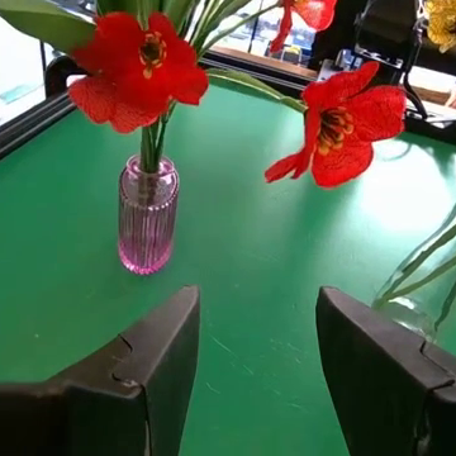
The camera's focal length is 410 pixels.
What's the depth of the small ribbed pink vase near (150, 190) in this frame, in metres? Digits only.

0.286

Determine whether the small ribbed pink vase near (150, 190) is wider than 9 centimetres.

Nope

